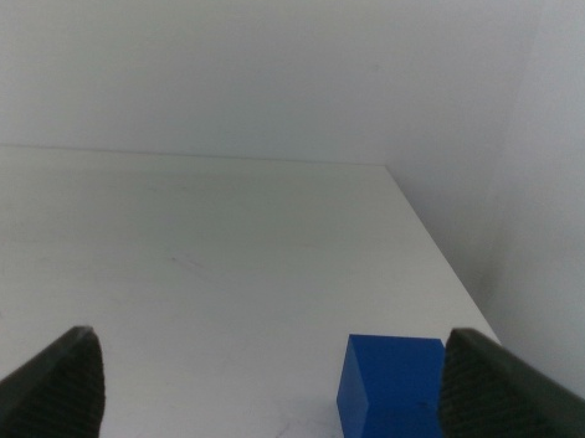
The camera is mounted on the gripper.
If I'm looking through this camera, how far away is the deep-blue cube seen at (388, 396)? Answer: 262mm.
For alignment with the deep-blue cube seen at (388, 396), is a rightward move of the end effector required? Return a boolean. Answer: True
